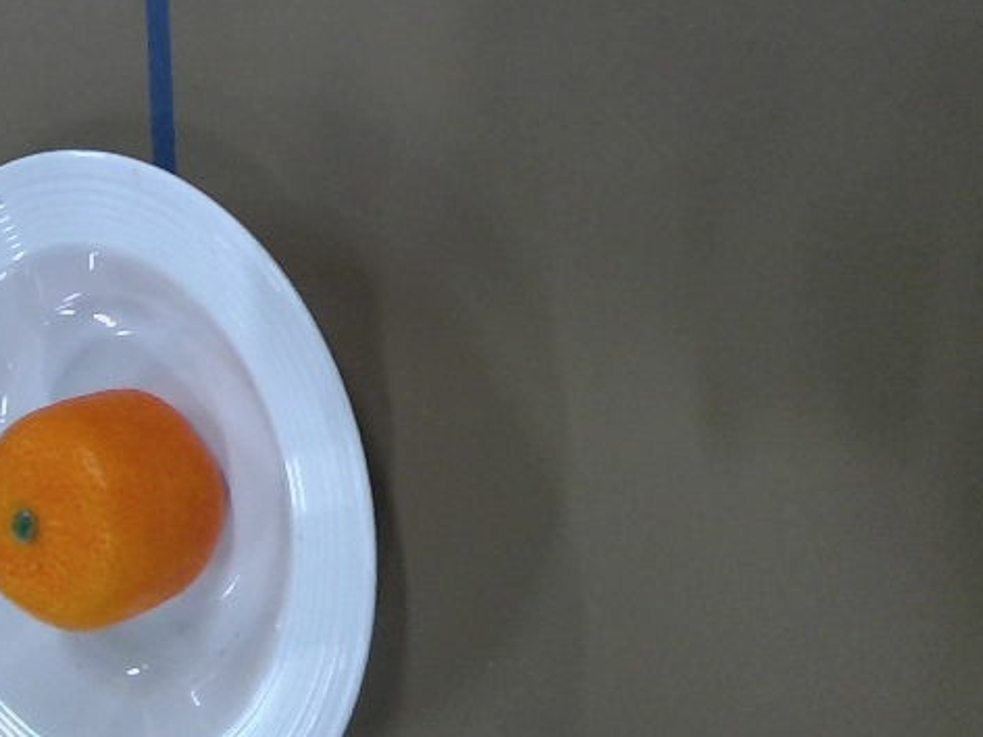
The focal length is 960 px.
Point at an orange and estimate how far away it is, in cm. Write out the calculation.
Position in the image: (98, 506)
Edge pixels: (46, 406), (147, 609)
Apparent span = √((147 − 46)² + (609 − 406)²) = 227 px
True span ≈ 6.6 cm
Distance = focal length × true span / apparent span = 960 × 6.6 / 227 = 27.9 cm
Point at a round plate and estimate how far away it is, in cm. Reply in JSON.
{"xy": [80, 271], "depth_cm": 31.7}
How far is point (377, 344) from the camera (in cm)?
29.0
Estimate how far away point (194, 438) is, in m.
0.303
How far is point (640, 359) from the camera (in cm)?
25.2
